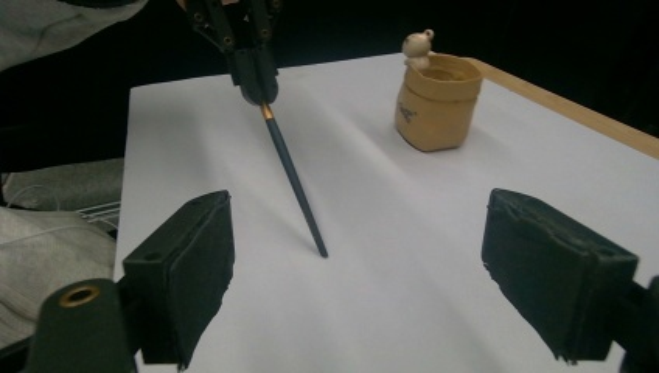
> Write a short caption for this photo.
Robot grippers at a white table
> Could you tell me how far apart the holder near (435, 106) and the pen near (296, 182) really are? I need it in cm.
Approximately 16.0 cm.
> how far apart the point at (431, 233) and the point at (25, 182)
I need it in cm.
Approximately 170.1 cm.
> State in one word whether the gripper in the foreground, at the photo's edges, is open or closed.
Open
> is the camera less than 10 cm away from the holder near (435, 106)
Nope.
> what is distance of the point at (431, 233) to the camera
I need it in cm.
Approximately 26.0 cm.
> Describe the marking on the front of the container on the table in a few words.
small dark printed marking
